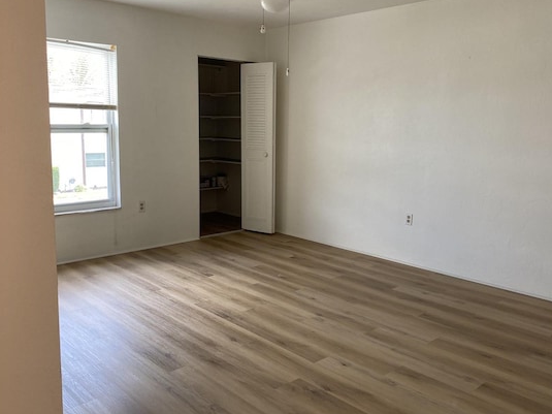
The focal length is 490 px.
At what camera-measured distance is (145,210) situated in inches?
210

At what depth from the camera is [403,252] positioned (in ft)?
16.3

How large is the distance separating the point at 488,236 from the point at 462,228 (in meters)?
0.24

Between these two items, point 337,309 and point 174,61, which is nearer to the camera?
point 337,309

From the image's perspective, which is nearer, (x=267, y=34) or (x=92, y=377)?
(x=92, y=377)

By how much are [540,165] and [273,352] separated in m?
2.65

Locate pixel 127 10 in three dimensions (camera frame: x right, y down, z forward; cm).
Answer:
(-150, -199, 490)

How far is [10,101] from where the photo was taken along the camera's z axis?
0.97 meters

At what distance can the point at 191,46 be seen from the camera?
543 centimetres

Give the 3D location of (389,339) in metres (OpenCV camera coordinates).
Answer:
(0.75, 0.88, 3.26)

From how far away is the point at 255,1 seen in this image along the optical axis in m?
4.53

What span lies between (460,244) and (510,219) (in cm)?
51

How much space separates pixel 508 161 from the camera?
413cm

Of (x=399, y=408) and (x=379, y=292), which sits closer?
(x=399, y=408)

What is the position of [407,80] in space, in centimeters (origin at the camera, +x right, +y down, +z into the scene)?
(127, -124, 474)

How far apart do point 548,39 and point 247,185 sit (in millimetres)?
3638

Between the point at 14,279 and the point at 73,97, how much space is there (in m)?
4.09

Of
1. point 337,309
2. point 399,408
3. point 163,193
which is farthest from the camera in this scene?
point 163,193

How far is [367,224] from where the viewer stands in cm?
525

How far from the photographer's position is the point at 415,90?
4.68 m

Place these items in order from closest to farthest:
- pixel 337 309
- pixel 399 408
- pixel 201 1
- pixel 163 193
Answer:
1. pixel 399 408
2. pixel 337 309
3. pixel 201 1
4. pixel 163 193

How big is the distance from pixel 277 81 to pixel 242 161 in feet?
3.59

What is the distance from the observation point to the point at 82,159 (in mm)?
4862
